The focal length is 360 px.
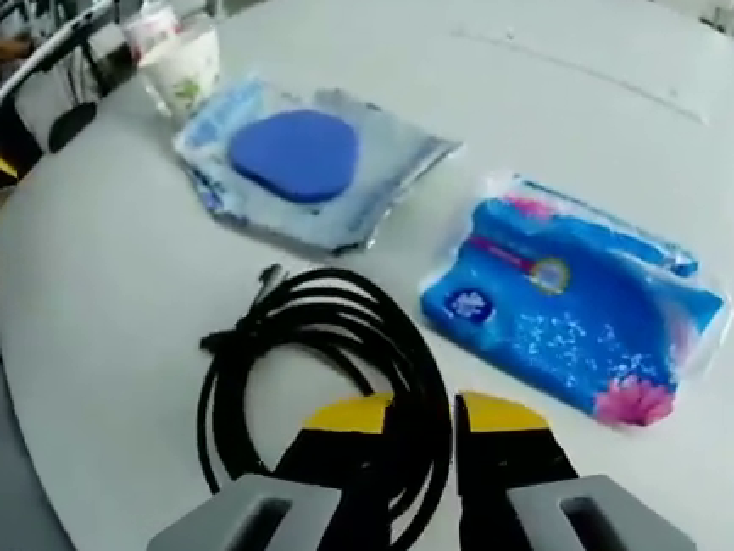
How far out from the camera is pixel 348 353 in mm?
160

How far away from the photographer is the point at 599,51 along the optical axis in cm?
28.5

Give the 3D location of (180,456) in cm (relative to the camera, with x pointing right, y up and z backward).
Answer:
(-9.3, -9.0, -14.3)

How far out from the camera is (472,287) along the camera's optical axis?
15.9 centimetres

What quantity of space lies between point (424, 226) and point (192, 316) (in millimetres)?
138

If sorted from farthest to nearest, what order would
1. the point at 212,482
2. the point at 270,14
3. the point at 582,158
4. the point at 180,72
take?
the point at 270,14 > the point at 180,72 > the point at 582,158 > the point at 212,482

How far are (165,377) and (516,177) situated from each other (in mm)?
233

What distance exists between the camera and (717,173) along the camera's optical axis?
0.575ft

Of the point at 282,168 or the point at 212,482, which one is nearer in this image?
the point at 212,482

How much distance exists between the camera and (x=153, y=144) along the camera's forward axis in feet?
0.95

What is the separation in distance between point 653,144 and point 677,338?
18.0 cm

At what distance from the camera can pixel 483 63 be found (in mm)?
281

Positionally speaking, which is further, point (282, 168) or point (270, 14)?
point (270, 14)

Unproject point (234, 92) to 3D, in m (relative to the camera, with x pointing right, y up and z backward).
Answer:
(-0.116, 0.149, -0.261)

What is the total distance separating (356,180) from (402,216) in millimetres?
37

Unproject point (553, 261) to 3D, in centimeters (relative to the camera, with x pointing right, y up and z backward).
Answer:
(8.6, 0.5, -15.1)

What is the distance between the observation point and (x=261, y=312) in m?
0.16

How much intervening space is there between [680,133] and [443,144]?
22.8cm

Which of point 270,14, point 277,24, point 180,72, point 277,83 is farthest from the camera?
point 270,14

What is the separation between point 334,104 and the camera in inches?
9.80

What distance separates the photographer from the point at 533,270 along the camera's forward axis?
15.5 centimetres

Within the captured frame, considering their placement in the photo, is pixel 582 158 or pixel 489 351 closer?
pixel 489 351

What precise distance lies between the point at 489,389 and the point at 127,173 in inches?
13.13
